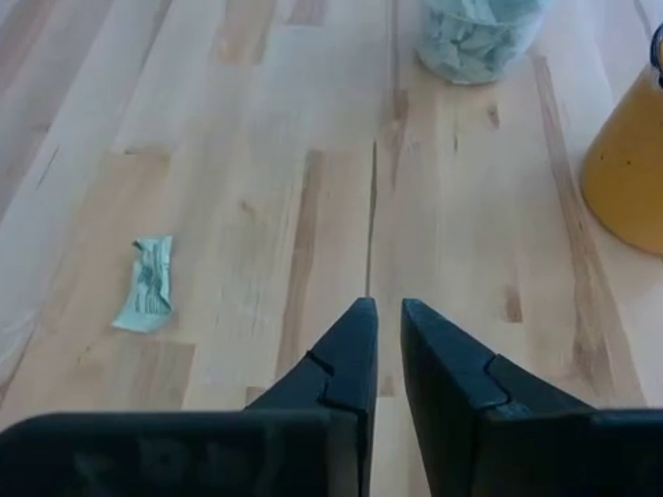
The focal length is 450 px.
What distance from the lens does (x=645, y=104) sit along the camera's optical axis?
0.211m

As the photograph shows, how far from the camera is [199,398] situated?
0.744ft

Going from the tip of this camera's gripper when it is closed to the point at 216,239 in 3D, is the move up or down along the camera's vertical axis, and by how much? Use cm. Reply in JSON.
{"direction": "up", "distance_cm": 2.3}

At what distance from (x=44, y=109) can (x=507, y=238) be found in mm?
323

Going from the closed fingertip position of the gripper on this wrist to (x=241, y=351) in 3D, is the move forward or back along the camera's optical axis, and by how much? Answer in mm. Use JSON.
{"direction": "forward", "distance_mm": 129}

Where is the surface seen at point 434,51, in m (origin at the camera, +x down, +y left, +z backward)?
(-0.139, -0.073, -0.313)

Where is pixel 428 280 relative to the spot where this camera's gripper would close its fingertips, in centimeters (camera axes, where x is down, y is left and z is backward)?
(0.0, -3.9, -14.6)

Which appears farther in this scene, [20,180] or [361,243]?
[20,180]

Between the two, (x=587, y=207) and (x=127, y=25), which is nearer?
(x=587, y=207)

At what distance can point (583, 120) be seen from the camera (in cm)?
31.0

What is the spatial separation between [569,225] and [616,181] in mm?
38

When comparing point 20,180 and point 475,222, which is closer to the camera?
point 475,222

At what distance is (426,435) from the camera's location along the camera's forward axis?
0.271 feet

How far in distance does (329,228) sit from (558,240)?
0.139 meters

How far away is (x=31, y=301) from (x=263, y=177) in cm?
14.7

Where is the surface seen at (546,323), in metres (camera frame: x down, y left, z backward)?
(0.041, -0.118, -0.241)

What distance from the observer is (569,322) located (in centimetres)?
24.1

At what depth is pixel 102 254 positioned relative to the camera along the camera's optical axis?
0.266 m

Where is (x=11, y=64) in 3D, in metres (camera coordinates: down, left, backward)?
(-0.137, 0.237, -0.343)

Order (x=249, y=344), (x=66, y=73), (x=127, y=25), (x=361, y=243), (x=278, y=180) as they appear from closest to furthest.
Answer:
(x=249, y=344), (x=361, y=243), (x=278, y=180), (x=66, y=73), (x=127, y=25)

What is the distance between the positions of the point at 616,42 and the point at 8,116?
1.510 feet

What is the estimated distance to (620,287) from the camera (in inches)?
9.83

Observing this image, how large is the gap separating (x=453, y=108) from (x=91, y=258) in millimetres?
254

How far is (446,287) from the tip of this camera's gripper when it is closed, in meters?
0.152

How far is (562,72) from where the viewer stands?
333 millimetres

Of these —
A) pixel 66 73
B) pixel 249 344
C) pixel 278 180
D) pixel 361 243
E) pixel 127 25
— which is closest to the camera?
pixel 249 344

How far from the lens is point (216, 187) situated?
287mm
